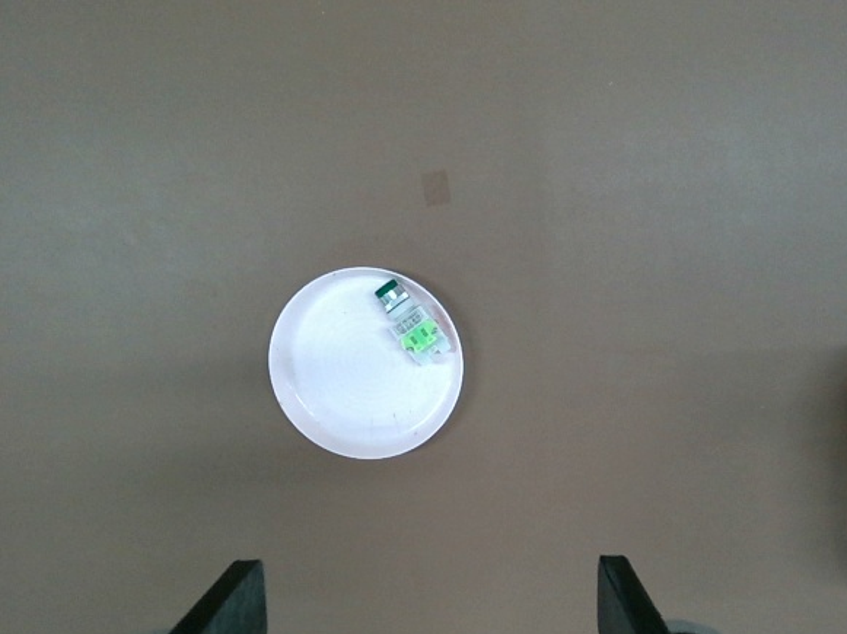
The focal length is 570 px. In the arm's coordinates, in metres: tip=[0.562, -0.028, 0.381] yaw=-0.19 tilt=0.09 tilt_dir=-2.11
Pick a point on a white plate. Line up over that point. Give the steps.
White plate: at (352, 389)
Spot straight below the gripper: (473, 348)
Gap right in the picture ≈ -0.121 m
Gap up in the picture ≈ -0.039 m
Picture right, in the arm's axes = (cos(yaw), sin(yaw)) = (cos(-0.19), sin(-0.19)) = (0.982, -0.189)
Picture up, in the arm's axes = (-sin(yaw), cos(yaw)) = (0.189, 0.982)
Move = gap right · picture right + gap up · picture up = -0.121 · (0.982, -0.189) + (-0.039) · (0.189, 0.982) = (-0.126, -0.015) m
New position = tip + move = (0.562, -0.028) + (-0.126, -0.015) = (0.436, -0.043) m
Length of the move = √((-0.126)² + (-0.015)²) = 0.127 m
Already lined up (within 0.02 m)? 0.127 ≥ 0.02, so no
